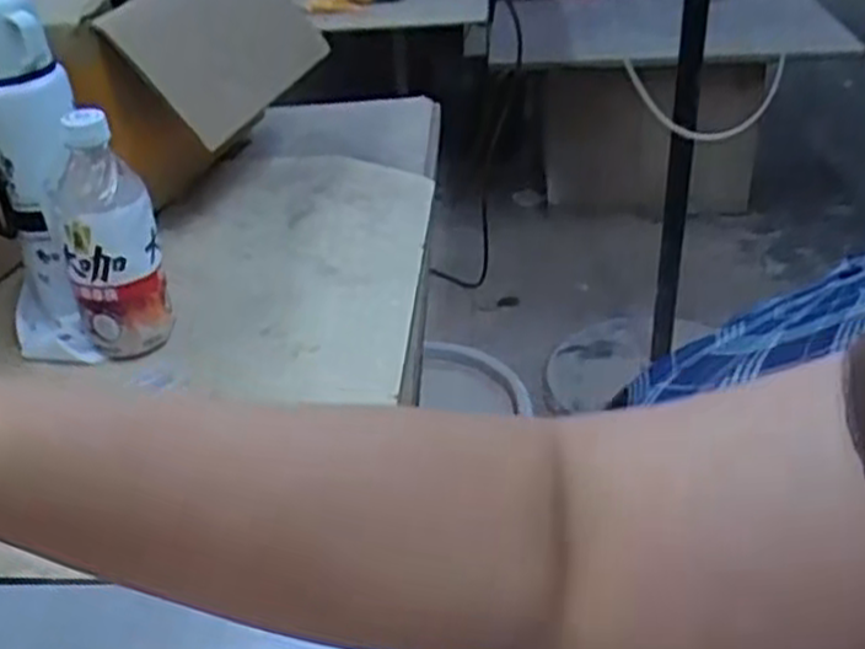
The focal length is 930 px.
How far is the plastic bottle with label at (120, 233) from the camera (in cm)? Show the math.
Edges: (75, 108), (141, 355)
Real size ≈ 19.0 cm
Size in the image = sqrt((141 - 75)^2 + (355 - 108)^2) = 256 px
Depth = focal length * real size / size in the image = 930 * 19.0 / 256 = 69.0 cm
